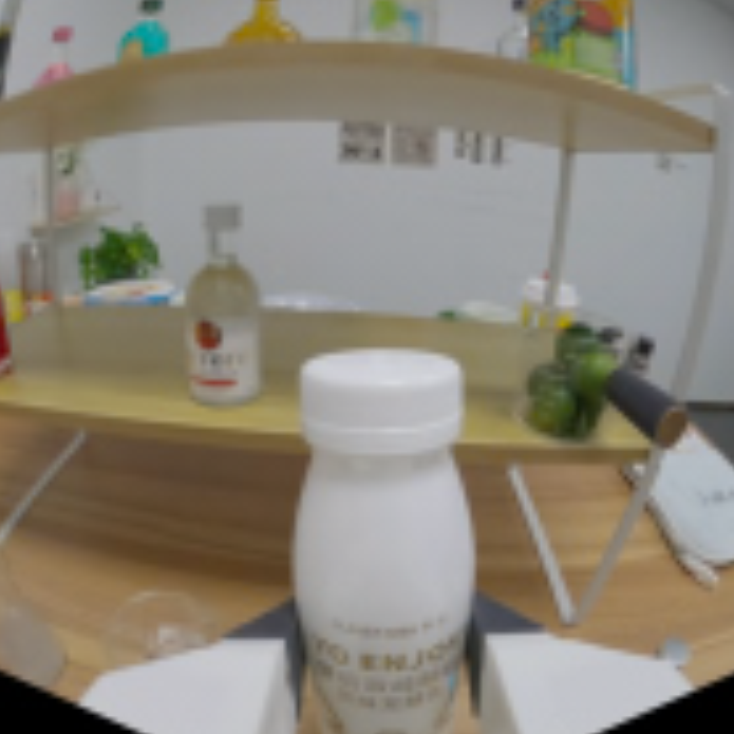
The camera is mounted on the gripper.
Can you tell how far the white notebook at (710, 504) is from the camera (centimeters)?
36.8
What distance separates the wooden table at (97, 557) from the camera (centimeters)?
30.3
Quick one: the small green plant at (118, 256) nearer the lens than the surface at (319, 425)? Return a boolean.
False
